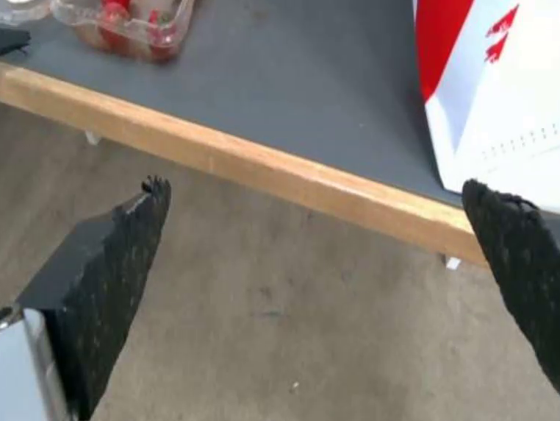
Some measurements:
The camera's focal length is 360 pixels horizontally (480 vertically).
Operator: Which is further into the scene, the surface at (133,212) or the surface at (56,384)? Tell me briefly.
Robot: The surface at (133,212) is the farther one.
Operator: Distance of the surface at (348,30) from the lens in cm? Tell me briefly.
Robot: 32.8 centimeters from the camera.
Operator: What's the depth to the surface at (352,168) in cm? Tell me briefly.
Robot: The depth is 24.4 centimeters.
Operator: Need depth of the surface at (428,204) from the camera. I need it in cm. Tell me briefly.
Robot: Somewhere near 23.1 centimeters.
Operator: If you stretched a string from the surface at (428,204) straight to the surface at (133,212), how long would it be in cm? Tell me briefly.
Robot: approx 18.8 centimeters
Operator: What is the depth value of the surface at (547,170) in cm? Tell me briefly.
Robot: The surface at (547,170) sits about 20.2 centimeters away.
